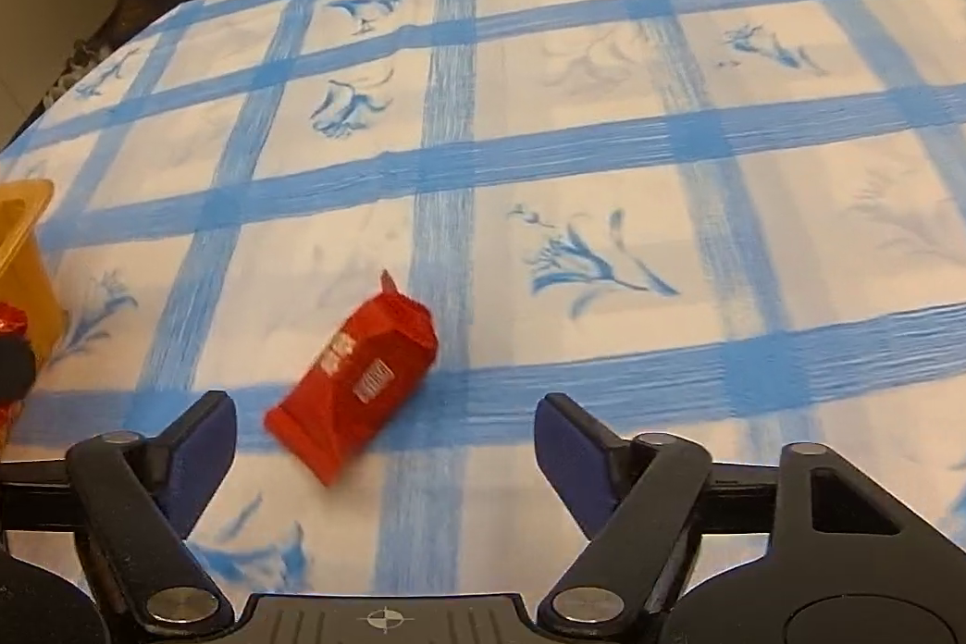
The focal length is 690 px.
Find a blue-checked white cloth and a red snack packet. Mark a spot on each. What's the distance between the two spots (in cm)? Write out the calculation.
Blue-checked white cloth: at (743, 178), depth ≈ 24.7 cm
Red snack packet: at (377, 357), depth ≈ 21.4 cm
Gap in the image plane ≈ 15.6 cm
Depth gap = 24.7 - 21.4 = 3.3 cm
Straight-line distance = √(gap in the image plane² + depth gap²) = √(15.6² + 3.3²) = 15.9 cm
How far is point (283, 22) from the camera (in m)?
0.46
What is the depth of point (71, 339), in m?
0.30
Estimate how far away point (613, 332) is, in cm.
22.2
